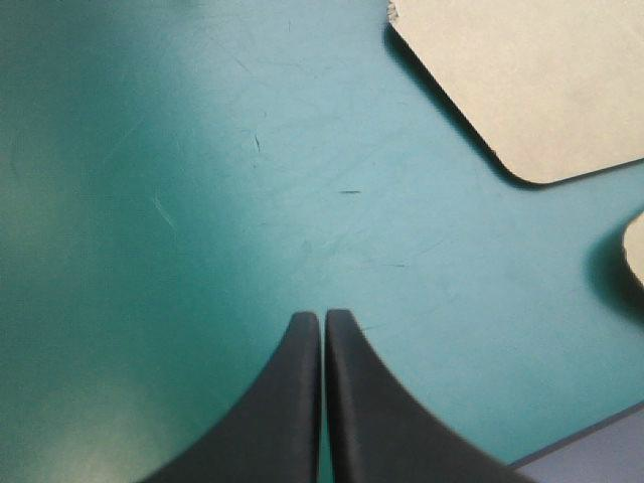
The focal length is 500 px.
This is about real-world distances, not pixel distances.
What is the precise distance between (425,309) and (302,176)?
8.3 cm

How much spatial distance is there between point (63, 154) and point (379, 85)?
15.9 centimetres

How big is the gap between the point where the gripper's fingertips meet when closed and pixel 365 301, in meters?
0.101

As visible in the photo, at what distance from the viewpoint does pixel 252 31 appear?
0.264 metres

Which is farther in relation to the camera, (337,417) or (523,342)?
(523,342)

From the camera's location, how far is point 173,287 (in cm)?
22.1

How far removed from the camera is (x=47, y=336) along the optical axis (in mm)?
215

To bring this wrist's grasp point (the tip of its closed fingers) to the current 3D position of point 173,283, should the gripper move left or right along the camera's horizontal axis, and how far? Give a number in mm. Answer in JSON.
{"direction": "left", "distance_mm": 66}

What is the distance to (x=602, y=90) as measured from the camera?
0.250 meters

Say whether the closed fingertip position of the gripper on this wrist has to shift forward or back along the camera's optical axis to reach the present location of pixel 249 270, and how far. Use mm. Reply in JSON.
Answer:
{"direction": "forward", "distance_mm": 104}

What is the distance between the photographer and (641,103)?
24.7 cm

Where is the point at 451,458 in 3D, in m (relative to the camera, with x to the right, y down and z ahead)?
(0.016, 0.030, 0.062)

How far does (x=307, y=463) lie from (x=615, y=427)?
19.5 centimetres

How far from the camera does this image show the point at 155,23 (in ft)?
0.874

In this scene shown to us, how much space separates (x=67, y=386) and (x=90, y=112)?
0.426 feet

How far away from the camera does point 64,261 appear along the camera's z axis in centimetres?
22.6

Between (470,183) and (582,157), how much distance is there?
0.055 metres

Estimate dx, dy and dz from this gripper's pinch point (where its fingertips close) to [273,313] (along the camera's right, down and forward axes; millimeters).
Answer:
(-21, 11, 97)

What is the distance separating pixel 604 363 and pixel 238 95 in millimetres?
206

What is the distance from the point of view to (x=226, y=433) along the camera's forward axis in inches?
2.74

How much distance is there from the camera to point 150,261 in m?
0.225

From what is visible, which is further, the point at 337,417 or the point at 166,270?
the point at 166,270

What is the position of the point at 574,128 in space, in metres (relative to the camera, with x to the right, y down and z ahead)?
(0.124, -0.043, 0.243)

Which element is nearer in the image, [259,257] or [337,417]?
[337,417]

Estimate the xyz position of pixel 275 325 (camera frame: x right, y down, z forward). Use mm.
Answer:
(-19, 47, 216)
